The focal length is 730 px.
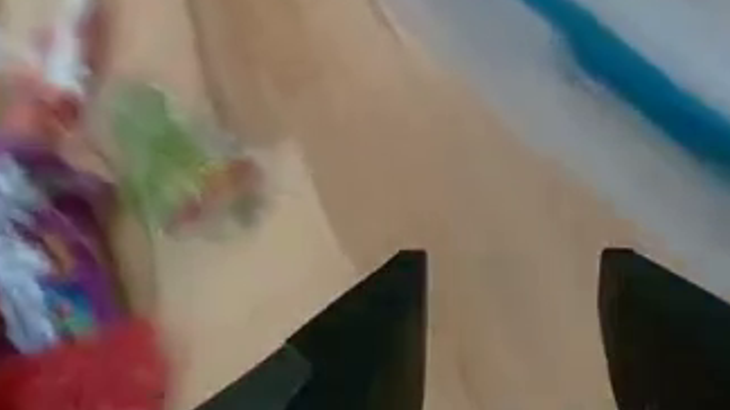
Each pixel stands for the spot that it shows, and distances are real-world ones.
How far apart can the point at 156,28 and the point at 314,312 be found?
15.0 cm

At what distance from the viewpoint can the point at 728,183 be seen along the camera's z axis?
0.532ft

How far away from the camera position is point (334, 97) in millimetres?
224

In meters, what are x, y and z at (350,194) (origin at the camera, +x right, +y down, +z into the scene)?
(-0.003, -0.003, 0.198)

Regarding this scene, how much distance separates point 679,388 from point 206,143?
17.8 centimetres

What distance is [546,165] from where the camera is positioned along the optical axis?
183mm

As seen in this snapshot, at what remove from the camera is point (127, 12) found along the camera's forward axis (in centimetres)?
29.3

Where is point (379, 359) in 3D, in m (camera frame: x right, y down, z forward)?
(0.002, 0.015, 0.072)

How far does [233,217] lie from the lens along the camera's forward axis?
8.11 inches

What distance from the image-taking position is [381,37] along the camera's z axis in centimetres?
23.5

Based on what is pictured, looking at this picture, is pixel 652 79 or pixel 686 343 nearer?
pixel 686 343

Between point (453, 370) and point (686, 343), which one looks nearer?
point (686, 343)

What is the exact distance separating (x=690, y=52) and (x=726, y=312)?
12.9cm

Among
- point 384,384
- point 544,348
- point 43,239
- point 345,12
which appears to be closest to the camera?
point 384,384

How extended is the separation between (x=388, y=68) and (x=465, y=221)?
2.60 inches

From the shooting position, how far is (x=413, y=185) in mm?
193

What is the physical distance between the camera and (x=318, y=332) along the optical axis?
7.9 cm

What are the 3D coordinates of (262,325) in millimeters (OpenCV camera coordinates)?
(-24, 29, 182)

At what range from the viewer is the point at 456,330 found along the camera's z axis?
16.5 cm

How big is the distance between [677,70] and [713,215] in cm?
4.6

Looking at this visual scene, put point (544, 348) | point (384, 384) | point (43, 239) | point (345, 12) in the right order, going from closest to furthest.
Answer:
point (384, 384) < point (544, 348) < point (43, 239) < point (345, 12)

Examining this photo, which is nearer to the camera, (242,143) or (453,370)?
(453,370)

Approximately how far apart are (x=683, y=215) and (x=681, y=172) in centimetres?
1.2
